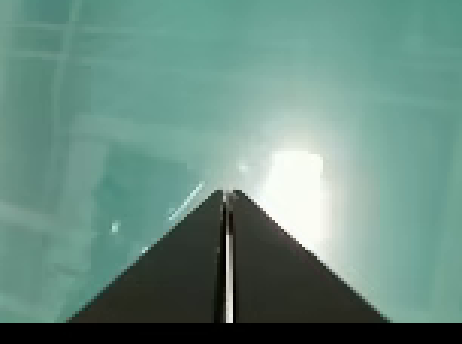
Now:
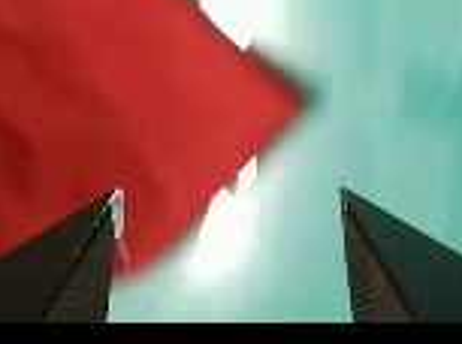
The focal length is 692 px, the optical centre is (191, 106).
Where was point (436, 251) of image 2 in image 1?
on the gripper
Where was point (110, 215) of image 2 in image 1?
on the gripper
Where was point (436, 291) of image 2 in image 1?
on the gripper
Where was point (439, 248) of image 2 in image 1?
on the gripper
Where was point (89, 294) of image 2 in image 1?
on the gripper
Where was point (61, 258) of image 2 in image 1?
on the gripper
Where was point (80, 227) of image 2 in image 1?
on the gripper
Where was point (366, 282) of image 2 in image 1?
on the gripper
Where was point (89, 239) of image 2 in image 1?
on the gripper
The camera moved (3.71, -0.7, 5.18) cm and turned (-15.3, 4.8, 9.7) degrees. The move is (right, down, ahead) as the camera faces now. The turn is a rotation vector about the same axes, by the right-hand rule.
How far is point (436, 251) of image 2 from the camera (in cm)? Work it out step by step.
Same point in image 1: it moves with the camera, so can't triangulate
Depth by eye ≈ 13.4 cm
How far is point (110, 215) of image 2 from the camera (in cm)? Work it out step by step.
Same point in image 1: it moves with the camera, so can't triangulate
Depth by eye ≈ 14.9 cm
